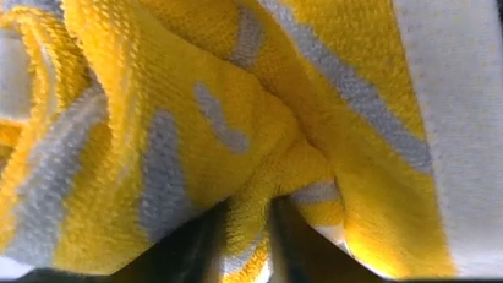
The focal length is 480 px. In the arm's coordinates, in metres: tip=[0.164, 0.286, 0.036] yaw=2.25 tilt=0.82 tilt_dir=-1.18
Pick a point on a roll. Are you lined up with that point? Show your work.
Roll: at (222, 82)
Going straight down, the gripper lands at: (296, 164)
Gap right in the image: about 0.013 m, ignoring height (the point only appears left of the landing spot because of the viewpoint)
Gap up in the image: about 0.056 m
Image right, in the arm's axes = (cos(yaw), sin(yaw)) = (cos(2.25), sin(2.25)) = (-0.628, 0.778)
Image up, in the arm's axes = (-sin(yaw), cos(yaw)) = (-0.778, -0.628)
Move = gap right * image right + gap up * image up = 0.013 * (-0.628, 0.778) + 0.056 * (-0.778, -0.628) = (-0.052, -0.025) m
New position = tip + move = (0.164, 0.286) + (-0.052, -0.025) = (0.112, 0.261) m
Distance to move = sqrt((-0.052)^2 + (-0.025)^2) = 0.058 m
Lined up (within 0.02 m)? 0.058 >= 0.02, so no
